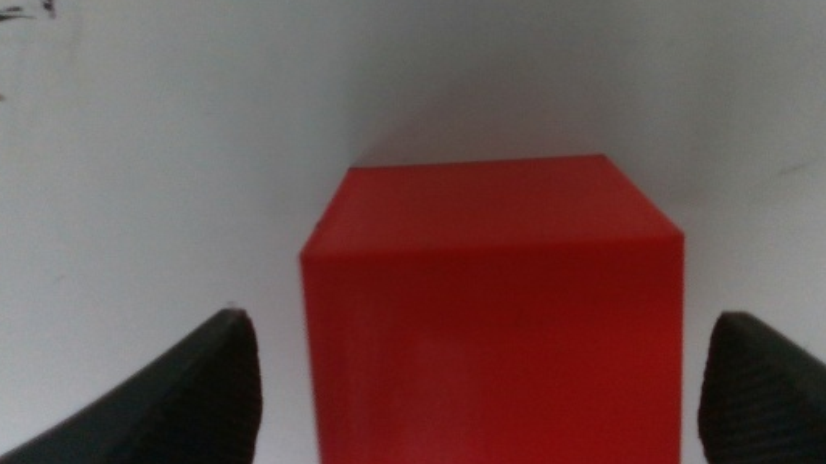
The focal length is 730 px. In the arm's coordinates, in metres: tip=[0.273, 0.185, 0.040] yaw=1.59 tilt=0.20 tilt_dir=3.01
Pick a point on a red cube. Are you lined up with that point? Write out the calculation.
Red cube: at (495, 268)
Where the gripper would land: (473, 378)
Gap right in the image ≈ 0.000 m
Gap up in the image ≈ 0.025 m
Image right, in the arm's axes = (cos(yaw), sin(yaw)) = (cos(1.59), sin(1.59)) = (-0.019, 1.000)
Image up, in the arm's axes = (-sin(yaw), cos(yaw)) = (-1.000, -0.019)
Move = gap right · image right + gap up · image up = 0.000 · (-0.019, 1.000) + 0.025 · (-1.000, -0.019) = (-0.025, 0.000) m
New position = tip + move = (0.273, 0.185) + (-0.025, 0.000) = (0.248, 0.185) m
Length of the move = √((-0.025)² + 0.000²) = 0.025 m
Lined up (within 0.02 m)? 0.025 ≥ 0.02, so no
